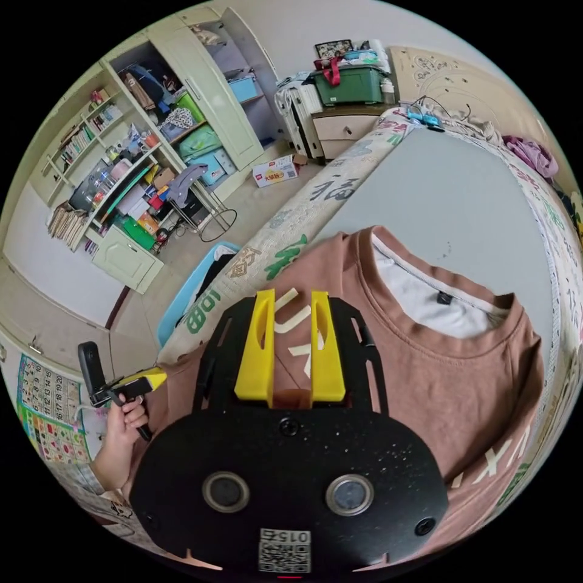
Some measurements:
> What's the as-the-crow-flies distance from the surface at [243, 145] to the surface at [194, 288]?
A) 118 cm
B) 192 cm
B)
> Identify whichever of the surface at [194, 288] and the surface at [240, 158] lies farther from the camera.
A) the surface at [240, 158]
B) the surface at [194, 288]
A)
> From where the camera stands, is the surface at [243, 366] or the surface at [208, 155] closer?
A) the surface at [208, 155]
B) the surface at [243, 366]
B)
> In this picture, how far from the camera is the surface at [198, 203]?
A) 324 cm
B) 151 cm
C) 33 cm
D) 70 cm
B)
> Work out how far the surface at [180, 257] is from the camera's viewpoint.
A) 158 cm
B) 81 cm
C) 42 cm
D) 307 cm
A)
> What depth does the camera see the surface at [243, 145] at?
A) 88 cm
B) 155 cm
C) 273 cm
B)
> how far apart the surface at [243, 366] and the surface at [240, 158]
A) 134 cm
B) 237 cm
B)
